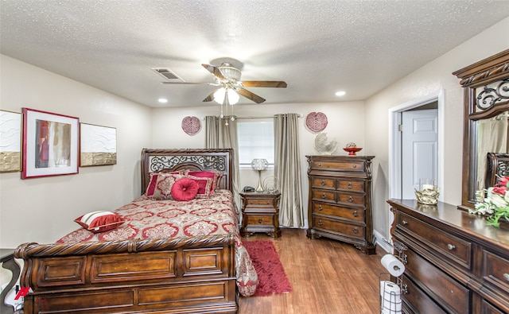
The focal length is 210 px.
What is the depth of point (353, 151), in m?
3.52
